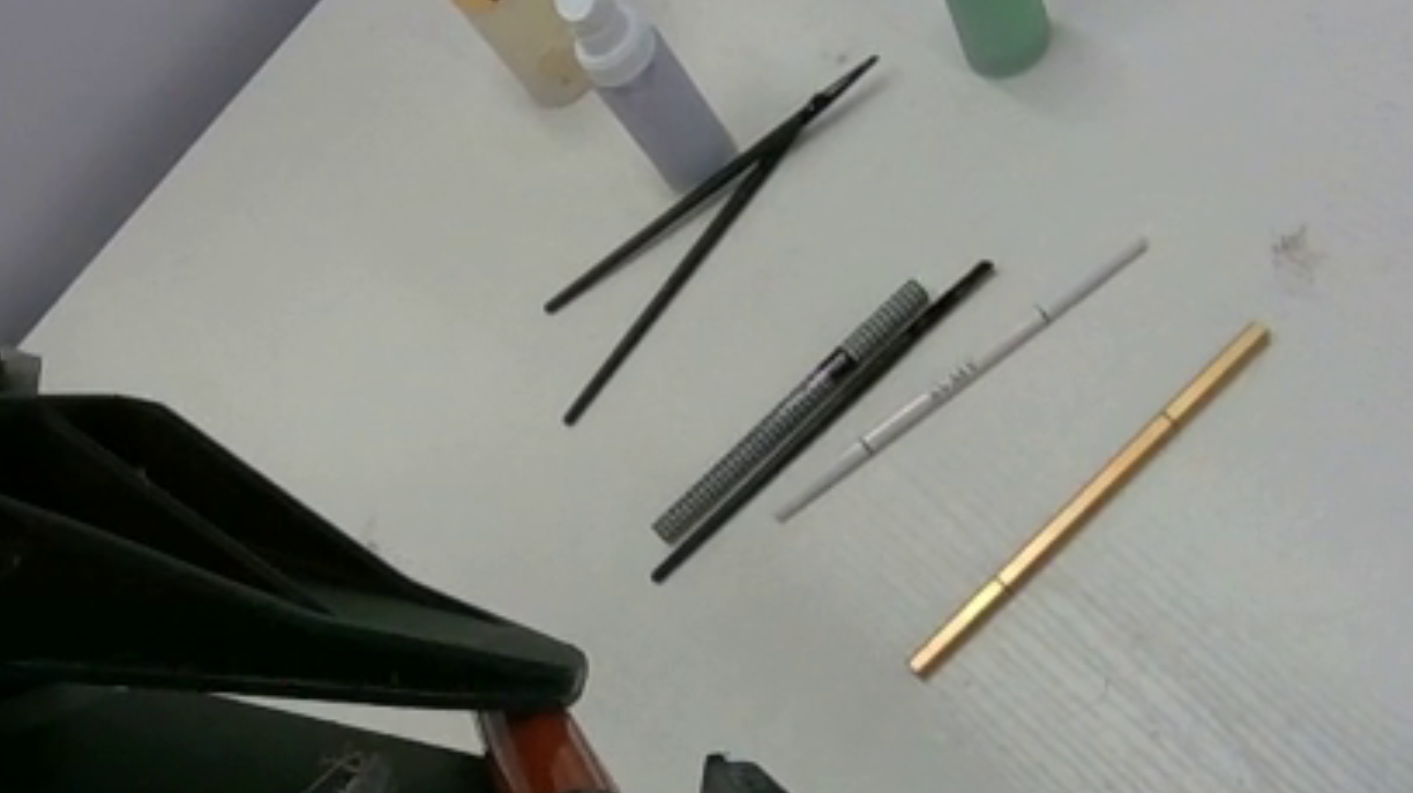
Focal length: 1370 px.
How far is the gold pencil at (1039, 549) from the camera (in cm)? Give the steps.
True span ≈ 15.2 cm
Endpoints: (916, 673), (1263, 325)
Apparent span = √((1263 − 916)² + (673 − 325)²) = 491 px
Distance = focal length × true span ÷ apparent span = 1370 × 15.2 ÷ 491 = 42.4 cm
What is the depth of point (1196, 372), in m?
0.432
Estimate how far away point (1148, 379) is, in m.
0.438
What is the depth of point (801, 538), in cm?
48.0
